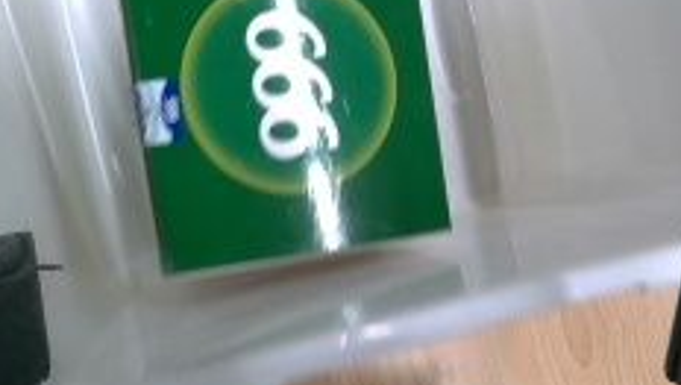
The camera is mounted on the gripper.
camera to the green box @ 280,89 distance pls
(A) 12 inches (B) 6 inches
B
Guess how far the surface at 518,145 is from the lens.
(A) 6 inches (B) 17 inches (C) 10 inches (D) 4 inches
C
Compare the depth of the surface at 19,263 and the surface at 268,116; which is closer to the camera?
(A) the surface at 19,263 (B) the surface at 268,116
A
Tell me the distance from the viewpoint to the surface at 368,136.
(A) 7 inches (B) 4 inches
A
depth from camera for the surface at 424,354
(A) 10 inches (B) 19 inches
A
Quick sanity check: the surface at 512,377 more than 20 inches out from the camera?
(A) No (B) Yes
A
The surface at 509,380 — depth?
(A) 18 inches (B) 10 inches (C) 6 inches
B
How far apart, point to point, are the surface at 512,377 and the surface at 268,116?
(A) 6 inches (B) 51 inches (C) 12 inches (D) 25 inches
A
